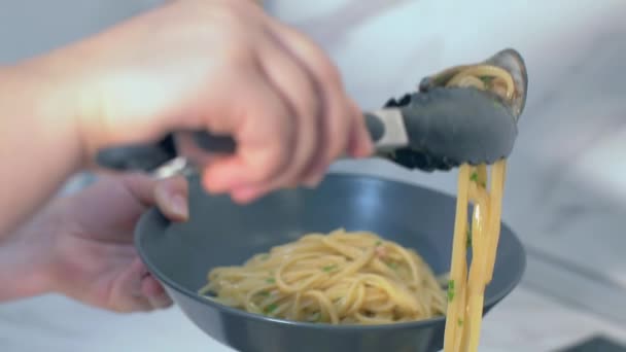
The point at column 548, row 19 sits 871 mm from the camera.
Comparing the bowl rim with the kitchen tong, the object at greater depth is the bowl rim.
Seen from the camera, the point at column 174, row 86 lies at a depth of 473 mm.
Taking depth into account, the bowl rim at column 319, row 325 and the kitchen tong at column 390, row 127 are 135 mm apart.
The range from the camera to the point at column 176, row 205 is 772 mm.
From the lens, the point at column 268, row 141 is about 482 mm away.
